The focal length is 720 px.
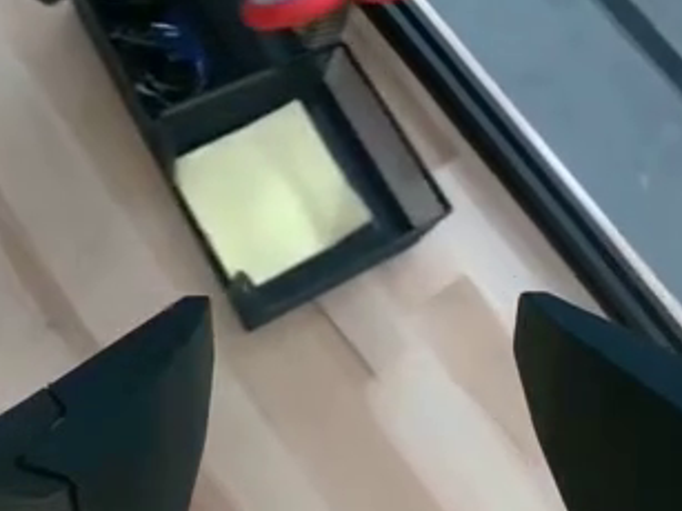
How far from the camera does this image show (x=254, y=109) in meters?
0.370

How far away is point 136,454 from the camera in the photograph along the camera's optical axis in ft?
0.236

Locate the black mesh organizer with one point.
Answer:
(349, 247)

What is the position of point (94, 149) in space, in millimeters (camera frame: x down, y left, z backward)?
(-53, 125, -361)

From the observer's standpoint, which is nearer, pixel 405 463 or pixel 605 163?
pixel 405 463

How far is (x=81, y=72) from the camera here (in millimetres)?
371

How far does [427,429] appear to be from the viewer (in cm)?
35.7

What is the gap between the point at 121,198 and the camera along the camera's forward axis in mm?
356

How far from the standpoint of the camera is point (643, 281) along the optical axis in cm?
39.0

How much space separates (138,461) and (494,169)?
35.8cm

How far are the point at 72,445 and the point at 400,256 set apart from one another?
32.3cm

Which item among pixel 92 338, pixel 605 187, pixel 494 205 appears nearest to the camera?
pixel 92 338

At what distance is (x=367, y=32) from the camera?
41.9cm

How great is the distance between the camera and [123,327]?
33.8 centimetres

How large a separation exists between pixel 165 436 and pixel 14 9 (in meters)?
0.363

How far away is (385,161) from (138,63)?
0.135 meters

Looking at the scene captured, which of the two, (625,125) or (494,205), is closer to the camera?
(494,205)

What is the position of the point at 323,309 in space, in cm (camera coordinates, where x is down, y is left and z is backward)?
(2.7, 0.9, -36.3)
